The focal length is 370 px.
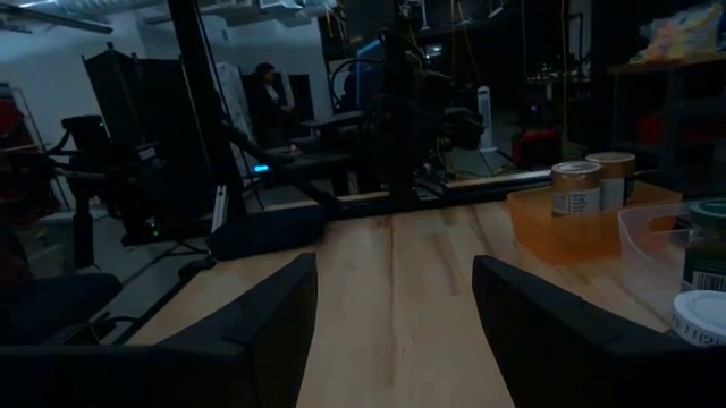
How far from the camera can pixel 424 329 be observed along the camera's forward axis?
39.6 cm

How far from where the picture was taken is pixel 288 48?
448.5 centimetres

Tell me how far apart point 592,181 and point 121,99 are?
3514 mm

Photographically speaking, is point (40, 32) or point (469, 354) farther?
point (40, 32)

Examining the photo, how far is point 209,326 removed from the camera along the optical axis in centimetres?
6.5

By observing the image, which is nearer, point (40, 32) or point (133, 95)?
point (133, 95)

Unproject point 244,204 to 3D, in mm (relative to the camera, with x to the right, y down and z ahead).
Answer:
(-263, -5, 794)

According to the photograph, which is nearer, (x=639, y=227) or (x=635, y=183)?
(x=639, y=227)

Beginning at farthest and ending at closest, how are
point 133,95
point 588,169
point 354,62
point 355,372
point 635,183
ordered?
point 133,95 → point 354,62 → point 635,183 → point 588,169 → point 355,372

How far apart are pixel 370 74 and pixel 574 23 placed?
12.256 feet

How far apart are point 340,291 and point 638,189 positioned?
1.466 ft

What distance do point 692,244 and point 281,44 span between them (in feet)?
15.72

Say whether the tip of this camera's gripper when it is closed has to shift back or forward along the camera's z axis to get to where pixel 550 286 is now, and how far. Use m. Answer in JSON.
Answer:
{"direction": "back", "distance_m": 0.025}

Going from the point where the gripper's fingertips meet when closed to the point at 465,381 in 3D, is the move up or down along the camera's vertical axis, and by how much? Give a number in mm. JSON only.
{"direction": "down", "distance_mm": 133}

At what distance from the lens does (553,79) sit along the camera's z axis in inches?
168.63

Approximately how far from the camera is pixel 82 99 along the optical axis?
4202 mm

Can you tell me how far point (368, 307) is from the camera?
0.45 metres

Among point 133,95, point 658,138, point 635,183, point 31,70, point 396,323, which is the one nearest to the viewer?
point 396,323

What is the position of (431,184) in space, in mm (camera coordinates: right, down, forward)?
(139, -49, 797)

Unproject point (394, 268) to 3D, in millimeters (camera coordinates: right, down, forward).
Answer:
(40, 89, 541)

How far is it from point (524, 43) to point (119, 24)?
4930 mm

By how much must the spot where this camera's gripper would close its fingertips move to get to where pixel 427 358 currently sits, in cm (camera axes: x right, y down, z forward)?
(4.7, 12.8, 24.6)

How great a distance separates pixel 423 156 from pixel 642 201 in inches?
14.32

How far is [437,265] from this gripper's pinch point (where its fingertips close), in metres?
0.43

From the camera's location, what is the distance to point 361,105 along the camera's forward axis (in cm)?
152.8

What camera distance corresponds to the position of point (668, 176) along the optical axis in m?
2.77

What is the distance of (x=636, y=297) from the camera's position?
39.1cm
